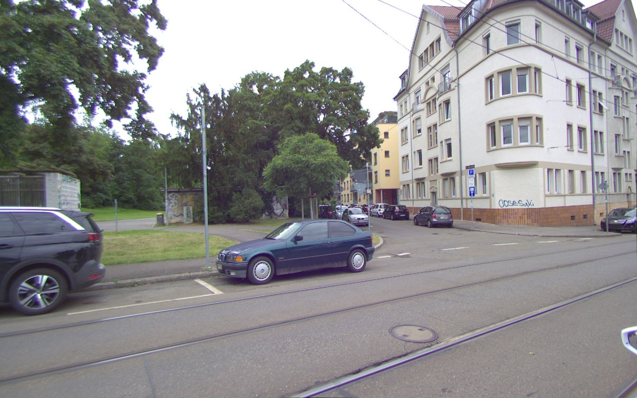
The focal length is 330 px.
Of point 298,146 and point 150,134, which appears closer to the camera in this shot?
point 150,134

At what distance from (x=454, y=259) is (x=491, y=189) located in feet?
54.8

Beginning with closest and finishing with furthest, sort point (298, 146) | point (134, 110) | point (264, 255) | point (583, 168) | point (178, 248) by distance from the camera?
point (264, 255), point (178, 248), point (134, 110), point (298, 146), point (583, 168)

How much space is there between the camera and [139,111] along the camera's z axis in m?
11.4

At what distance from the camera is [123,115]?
11.7 meters

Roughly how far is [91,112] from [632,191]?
44.7 metres

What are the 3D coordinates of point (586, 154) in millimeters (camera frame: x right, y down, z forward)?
(21740, -3701, 26779)

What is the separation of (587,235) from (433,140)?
17776mm

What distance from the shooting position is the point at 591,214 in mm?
27094

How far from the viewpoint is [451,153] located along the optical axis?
2834cm

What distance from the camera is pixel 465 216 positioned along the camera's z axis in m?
26.6

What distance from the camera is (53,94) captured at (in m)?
7.07

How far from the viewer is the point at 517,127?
85.8 ft

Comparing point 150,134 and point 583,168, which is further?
point 583,168

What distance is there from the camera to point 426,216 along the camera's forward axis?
80.5 feet

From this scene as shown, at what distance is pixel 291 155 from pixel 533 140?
17859 millimetres

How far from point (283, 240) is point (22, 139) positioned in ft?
20.6

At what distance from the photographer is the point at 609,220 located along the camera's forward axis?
21.3 metres

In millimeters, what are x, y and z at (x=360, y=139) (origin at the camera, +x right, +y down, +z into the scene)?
(2970, -4478, 24464)

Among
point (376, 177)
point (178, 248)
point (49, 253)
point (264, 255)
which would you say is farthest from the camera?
point (376, 177)

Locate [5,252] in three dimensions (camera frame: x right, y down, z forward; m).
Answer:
(-4.74, 0.74, 4.91)

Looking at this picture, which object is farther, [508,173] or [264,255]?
[508,173]

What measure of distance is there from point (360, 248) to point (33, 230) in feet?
22.0
